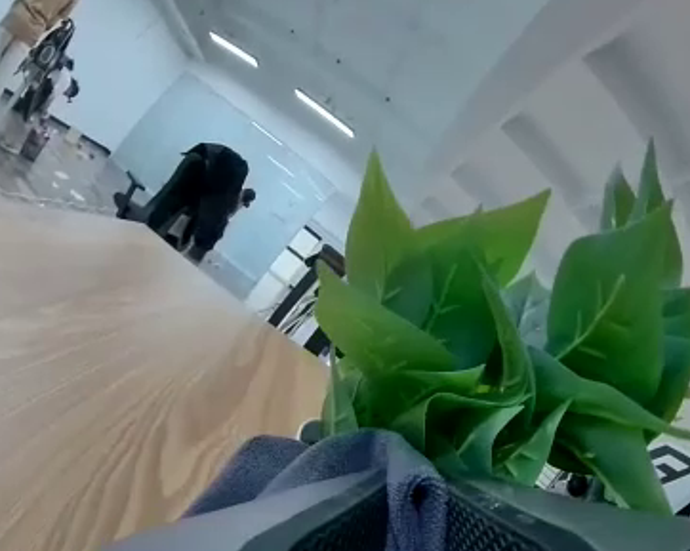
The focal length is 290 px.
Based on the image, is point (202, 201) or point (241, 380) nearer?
point (241, 380)

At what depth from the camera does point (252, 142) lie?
5.203 metres

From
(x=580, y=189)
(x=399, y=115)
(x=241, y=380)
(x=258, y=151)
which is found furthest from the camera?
(x=258, y=151)

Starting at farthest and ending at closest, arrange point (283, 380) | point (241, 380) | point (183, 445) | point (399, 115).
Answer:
point (399, 115) → point (283, 380) → point (241, 380) → point (183, 445)

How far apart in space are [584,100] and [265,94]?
4.894 meters

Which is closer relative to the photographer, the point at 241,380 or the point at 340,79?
the point at 241,380

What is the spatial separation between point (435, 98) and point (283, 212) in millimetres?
3127

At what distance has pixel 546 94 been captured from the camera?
7.603ft

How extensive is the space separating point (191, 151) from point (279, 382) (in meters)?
1.808

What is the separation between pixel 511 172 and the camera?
3.476 m

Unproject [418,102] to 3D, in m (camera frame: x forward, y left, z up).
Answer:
(3.870, -0.936, 2.517)

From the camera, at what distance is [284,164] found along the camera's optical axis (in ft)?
17.488

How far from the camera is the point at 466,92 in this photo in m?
3.104

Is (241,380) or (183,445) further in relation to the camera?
(241,380)

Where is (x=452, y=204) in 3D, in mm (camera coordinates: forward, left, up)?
(5164, -1949, 1373)

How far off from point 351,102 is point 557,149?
336.3cm

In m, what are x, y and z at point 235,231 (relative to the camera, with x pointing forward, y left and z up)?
(5.174, 1.922, 0.794)

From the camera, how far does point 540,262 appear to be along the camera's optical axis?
172.85 inches

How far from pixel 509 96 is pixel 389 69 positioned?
321.4cm

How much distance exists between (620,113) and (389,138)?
3445mm

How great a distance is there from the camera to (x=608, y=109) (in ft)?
6.013

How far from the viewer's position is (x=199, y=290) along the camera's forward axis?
23.02 inches

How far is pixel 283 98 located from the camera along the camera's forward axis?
4968 millimetres
